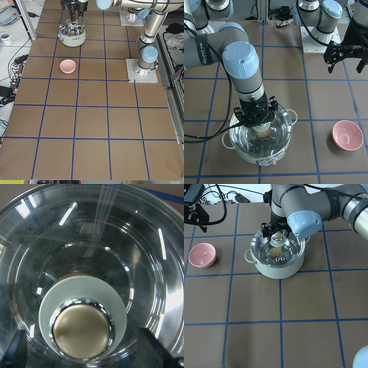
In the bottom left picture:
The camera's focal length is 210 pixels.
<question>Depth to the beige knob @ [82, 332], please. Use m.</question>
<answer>~0.140 metres</answer>
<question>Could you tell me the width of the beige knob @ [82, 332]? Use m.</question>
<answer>~0.038 metres</answer>
